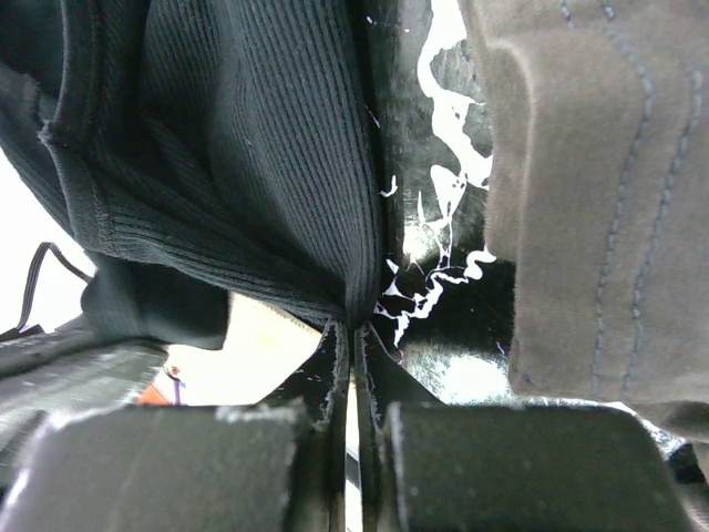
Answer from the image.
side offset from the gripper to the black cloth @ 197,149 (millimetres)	53 to the left
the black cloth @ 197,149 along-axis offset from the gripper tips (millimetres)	45
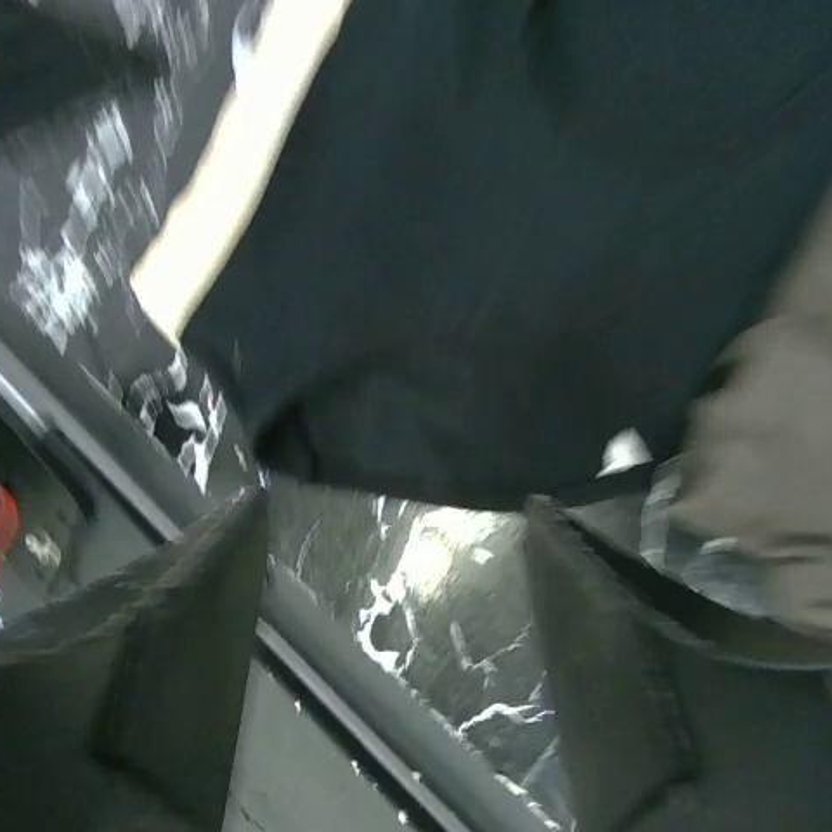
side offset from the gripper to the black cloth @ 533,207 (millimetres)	48 to the right
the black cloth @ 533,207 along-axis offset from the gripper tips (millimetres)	126
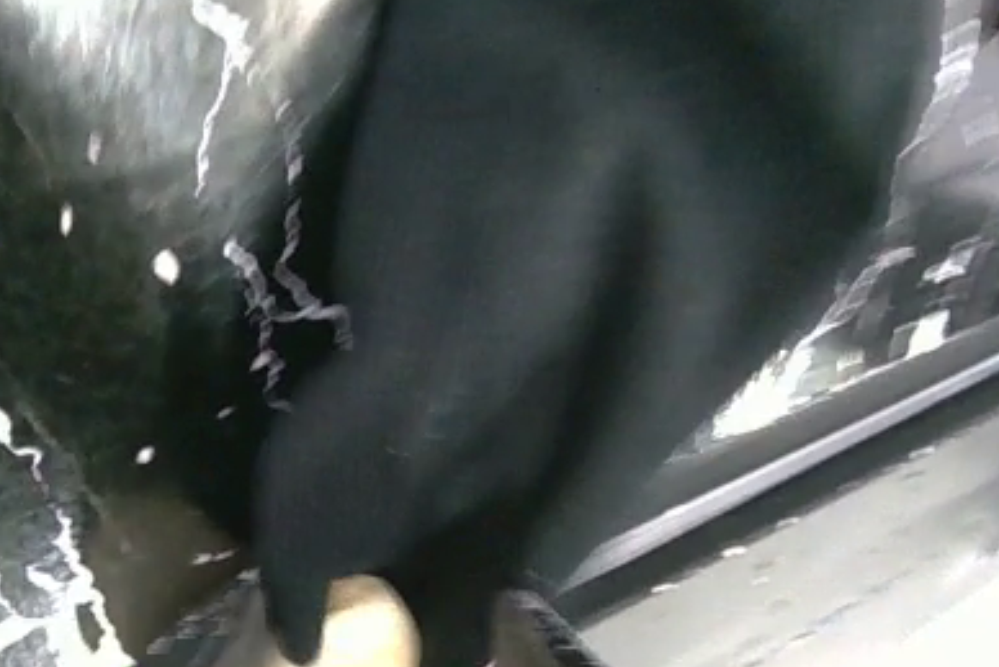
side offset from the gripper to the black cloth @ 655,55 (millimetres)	38 to the right
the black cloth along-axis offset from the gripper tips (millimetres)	54
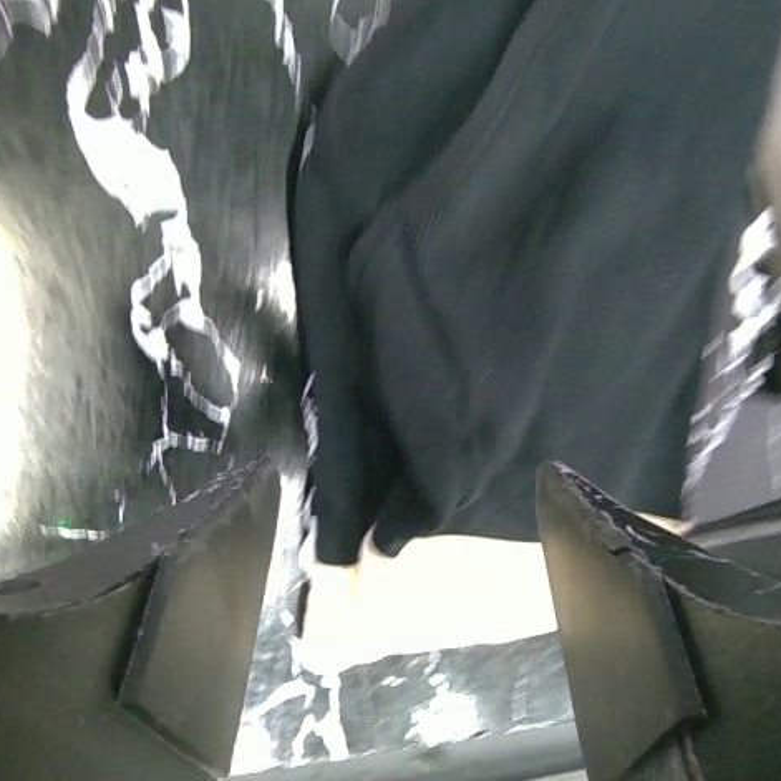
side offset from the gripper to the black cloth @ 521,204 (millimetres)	32 to the right
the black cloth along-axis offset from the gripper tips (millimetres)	87
